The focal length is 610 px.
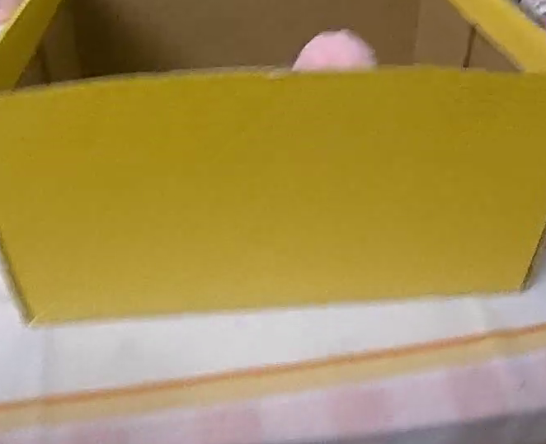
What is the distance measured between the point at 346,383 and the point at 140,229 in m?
0.105

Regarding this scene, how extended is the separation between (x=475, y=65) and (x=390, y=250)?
0.429 feet

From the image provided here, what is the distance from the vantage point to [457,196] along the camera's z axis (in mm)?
247

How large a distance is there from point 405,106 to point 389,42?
0.225 meters

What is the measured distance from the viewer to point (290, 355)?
261mm

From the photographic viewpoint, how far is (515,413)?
24.0cm

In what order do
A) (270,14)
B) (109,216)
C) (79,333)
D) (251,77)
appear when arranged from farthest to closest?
(270,14) → (79,333) → (109,216) → (251,77)

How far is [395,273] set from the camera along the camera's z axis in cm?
27.3

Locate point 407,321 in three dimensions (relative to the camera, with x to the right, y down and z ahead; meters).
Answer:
(0.062, 0.044, 0.277)

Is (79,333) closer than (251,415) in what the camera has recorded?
No

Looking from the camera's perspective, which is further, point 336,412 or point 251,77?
point 336,412

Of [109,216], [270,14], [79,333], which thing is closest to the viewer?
[109,216]

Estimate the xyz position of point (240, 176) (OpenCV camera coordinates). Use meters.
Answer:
(-0.012, -0.017, 0.230)

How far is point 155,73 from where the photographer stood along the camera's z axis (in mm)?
420

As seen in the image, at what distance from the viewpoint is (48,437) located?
0.225 meters

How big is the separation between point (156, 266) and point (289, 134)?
8.1 centimetres

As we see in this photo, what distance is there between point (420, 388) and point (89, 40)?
1.007 ft

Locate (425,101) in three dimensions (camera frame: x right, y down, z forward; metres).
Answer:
(0.055, -0.045, 0.217)

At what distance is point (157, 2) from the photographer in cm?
38.7

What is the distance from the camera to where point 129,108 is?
0.206m

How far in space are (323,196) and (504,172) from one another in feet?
0.249

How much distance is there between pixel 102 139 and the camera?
8.38 inches
